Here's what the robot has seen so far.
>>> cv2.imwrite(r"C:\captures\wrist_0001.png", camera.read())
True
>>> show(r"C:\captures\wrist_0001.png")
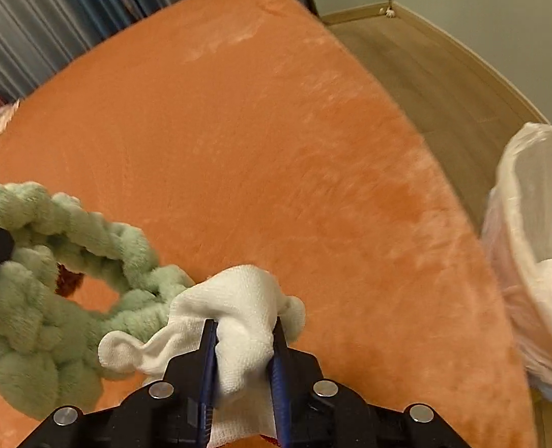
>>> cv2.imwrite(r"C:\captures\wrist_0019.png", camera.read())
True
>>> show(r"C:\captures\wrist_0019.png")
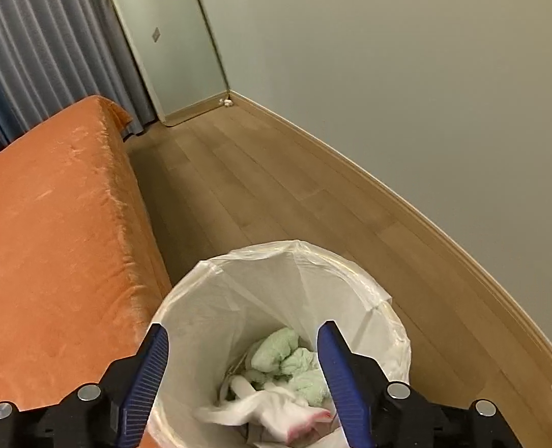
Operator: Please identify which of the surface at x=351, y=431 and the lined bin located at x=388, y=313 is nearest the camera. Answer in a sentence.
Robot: Between the surface at x=351, y=431 and the lined bin located at x=388, y=313, the one that comes first in depth is the surface at x=351, y=431.
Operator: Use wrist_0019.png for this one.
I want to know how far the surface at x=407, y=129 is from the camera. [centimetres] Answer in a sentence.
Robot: The range from the camera to the surface at x=407, y=129 is 87.4 cm.
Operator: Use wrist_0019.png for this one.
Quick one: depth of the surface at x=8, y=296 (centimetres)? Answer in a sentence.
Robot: Judging by eye, the surface at x=8, y=296 is 39.6 cm from the camera.
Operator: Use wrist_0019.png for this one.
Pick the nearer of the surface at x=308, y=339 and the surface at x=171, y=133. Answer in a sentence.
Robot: Checking the surface at x=308, y=339 against the surface at x=171, y=133, the one with less depth is the surface at x=308, y=339.
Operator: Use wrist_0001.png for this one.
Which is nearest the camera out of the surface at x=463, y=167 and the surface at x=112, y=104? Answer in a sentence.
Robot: In the depth comparison of the surface at x=463, y=167 and the surface at x=112, y=104, the closer one is the surface at x=112, y=104.
